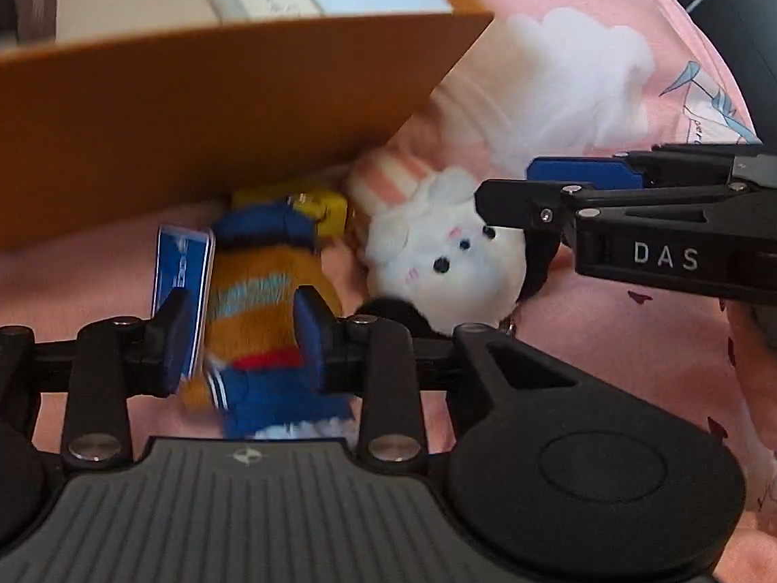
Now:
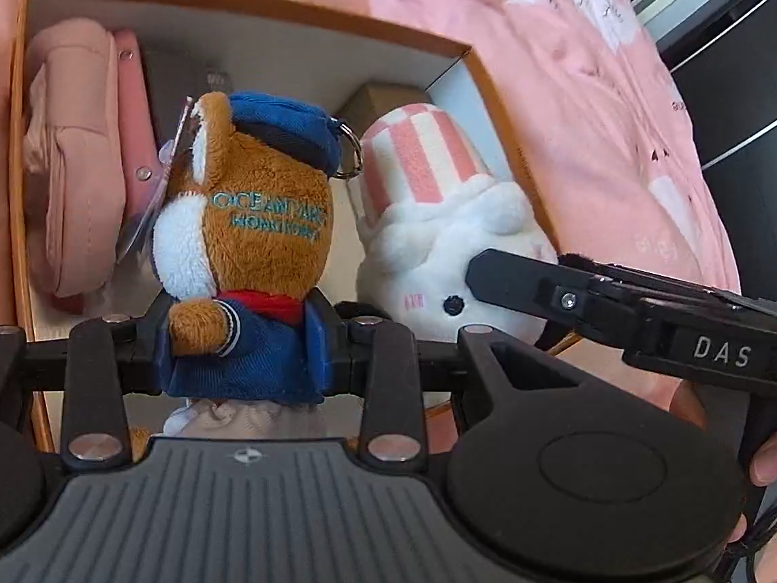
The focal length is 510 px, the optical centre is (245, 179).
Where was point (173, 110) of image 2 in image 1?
out of view
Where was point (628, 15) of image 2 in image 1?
out of view
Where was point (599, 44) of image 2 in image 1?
out of view
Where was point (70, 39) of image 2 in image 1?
out of view
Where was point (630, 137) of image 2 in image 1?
out of view
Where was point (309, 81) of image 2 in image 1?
out of view
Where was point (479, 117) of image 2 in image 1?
out of view
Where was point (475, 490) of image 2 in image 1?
on the gripper
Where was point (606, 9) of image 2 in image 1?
out of view
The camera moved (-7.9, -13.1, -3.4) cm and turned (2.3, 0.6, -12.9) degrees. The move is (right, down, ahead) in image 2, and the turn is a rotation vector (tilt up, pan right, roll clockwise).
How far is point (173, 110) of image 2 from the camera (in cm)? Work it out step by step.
Same point in image 1: out of view, so can't triangulate
Depth by eye ≈ 24.7 cm
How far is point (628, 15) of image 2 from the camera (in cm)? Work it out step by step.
Same point in image 1: out of view, so can't triangulate
Depth by eye ≈ 75.5 cm
